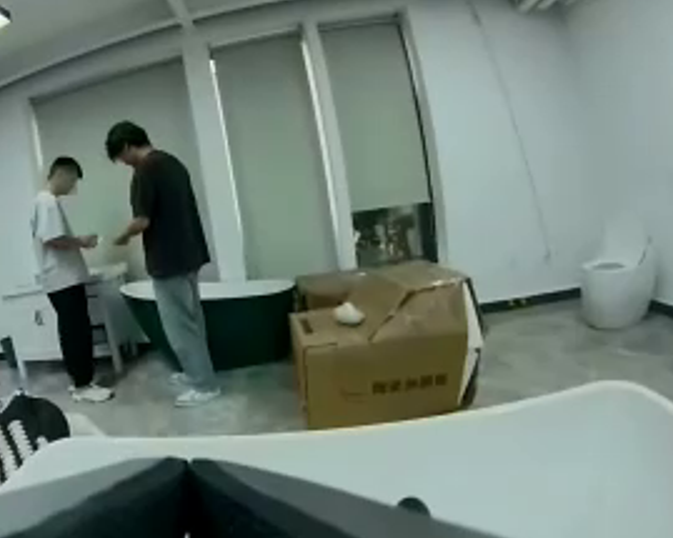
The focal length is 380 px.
(1) So how far away from us is the spot at pixel (226,41) in this picture (m)?
Solution: 2.86
(2) How far is the spot at pixel (51,374) from me, looking through this camera (m)?
Solution: 2.44
(3) Find the distance between the spot at pixel (76,329) and the camera. I need it in m.
Solution: 2.05
(4) Please report the distance between the lens and the spot at pixel (323,21). I need it in m.
Solution: 2.97
(5) does the spot at pixel (261,394) exceed 1 m in distance from the camera
Solution: yes
(6) How much distance separates the camera from the spot at pixel (246,53) (m)?
Solution: 3.01
(7) From the camera, how far is the spot at pixel (183,78) (m)?
Solution: 2.92
